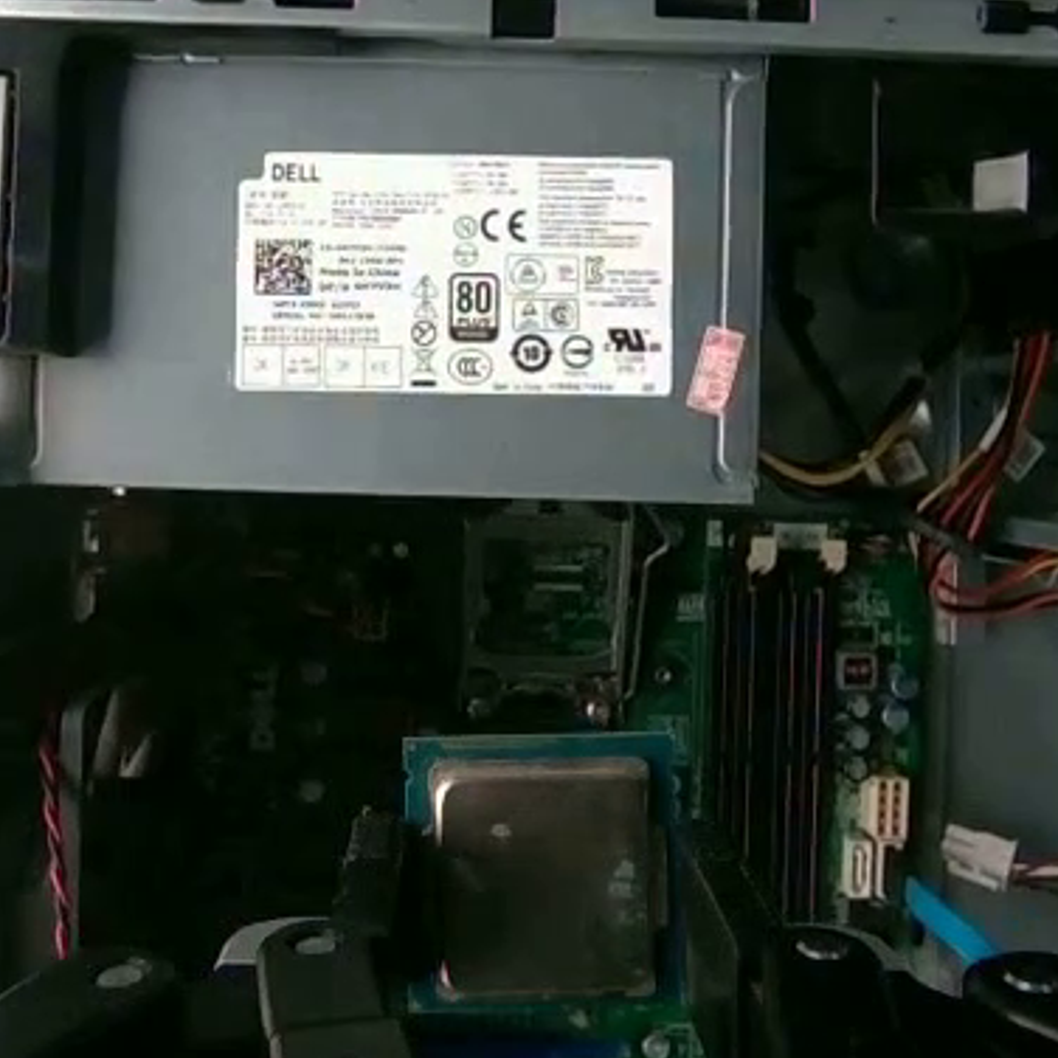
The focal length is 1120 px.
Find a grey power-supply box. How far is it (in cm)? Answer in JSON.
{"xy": [440, 271], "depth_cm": 19.8}
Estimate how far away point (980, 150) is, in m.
0.20
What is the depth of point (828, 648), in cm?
33.5
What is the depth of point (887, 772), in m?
0.33
